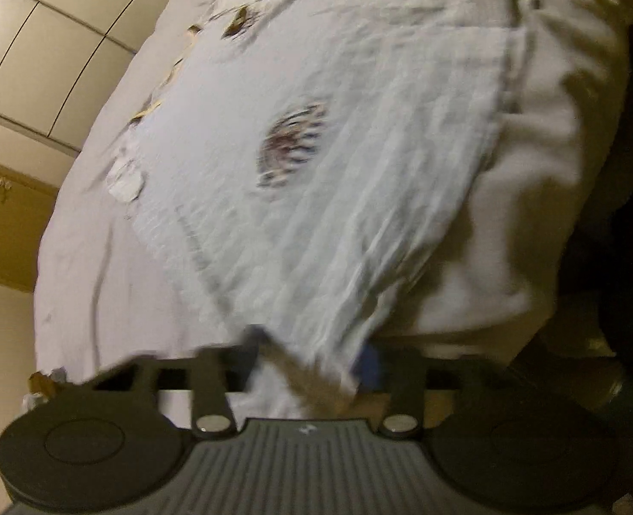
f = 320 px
Query: Give me the depth of the spot at <177, 321>.
(1) 43.7cm (2) 6.0cm (3) 22.5cm (4) 11.6cm
Result: 3
Query: What's the camera depth reading for the spot at <124, 189>?
(1) 43.7cm (2) 22.1cm (3) 170.4cm (4) 86.3cm
Result: 1
Query: The spot at <140, 245>: more than 70cm from the lens or not?
(1) No (2) Yes
Result: 1
Query: How far is the spot at <100, 43> away from the spot at <124, 189>?
(1) 360.8cm (2) 78.8cm (3) 36.8cm (4) 168.6cm
Result: 4
Query: Depth estimate for the spot at <413, 104>, please.
(1) 21.6cm (2) 6.7cm (3) 9.9cm (4) 14.7cm
Result: 4
Query: At what distance from the camera does the spot at <535, 211> appear?
(1) 25.6cm (2) 12.5cm
Result: 2
